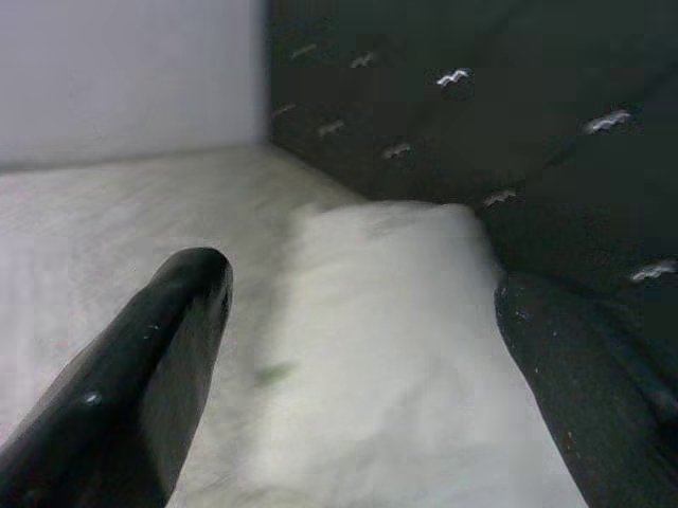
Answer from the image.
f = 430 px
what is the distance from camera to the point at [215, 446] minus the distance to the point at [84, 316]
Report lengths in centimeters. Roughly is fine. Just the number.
-16
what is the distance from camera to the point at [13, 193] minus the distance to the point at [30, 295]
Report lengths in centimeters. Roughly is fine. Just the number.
29
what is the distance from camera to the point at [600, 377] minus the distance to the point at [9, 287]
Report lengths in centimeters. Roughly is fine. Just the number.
-61
